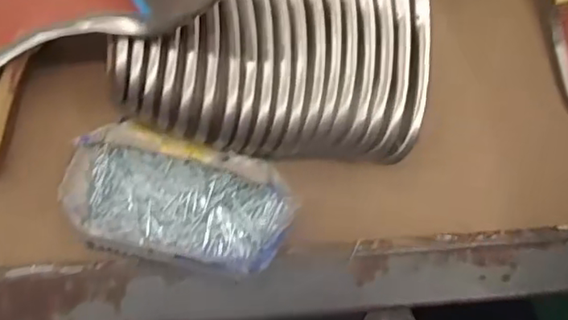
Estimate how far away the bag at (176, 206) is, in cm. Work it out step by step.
Edge pixels: (66, 170), (285, 235)
Real span ~ 13.8 cm
Span in the image = sqrt((285 - 66)**2 + (235 - 170)**2) = 228 px
Focal length ~ 610 px
Depth = focal length * real span / span in the image = 610 * 13.8 / 228 = 36.9 cm
